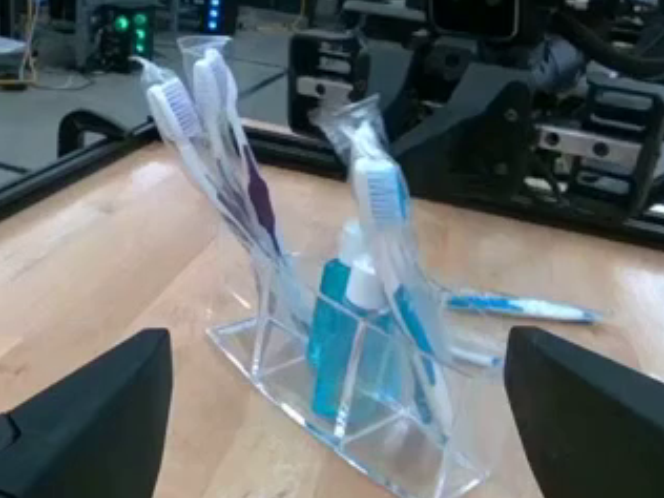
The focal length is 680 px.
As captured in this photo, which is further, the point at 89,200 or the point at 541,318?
the point at 89,200

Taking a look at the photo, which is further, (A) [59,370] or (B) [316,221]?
(B) [316,221]

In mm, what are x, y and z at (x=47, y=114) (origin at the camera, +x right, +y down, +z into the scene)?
(-1312, -619, 3010)

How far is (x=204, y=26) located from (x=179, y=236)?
12.503 ft

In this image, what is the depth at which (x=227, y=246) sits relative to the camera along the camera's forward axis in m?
0.532

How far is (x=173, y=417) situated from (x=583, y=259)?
1.357ft

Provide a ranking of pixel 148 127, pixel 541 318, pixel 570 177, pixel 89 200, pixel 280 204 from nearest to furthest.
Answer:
1. pixel 570 177
2. pixel 541 318
3. pixel 89 200
4. pixel 280 204
5. pixel 148 127

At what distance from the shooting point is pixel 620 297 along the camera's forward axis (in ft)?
1.863

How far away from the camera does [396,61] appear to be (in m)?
0.310

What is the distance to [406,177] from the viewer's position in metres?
0.273

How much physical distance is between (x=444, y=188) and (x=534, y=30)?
0.085 m

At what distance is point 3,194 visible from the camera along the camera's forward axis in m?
0.520

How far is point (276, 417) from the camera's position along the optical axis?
1.206 feet

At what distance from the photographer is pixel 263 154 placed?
72.7cm

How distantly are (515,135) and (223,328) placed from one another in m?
0.225

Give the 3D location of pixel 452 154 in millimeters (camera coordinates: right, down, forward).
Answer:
(49, -39, 286)

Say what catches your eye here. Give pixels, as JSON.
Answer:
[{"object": "clear plastic holder", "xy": [377, 398]}]

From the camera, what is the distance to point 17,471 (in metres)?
0.060
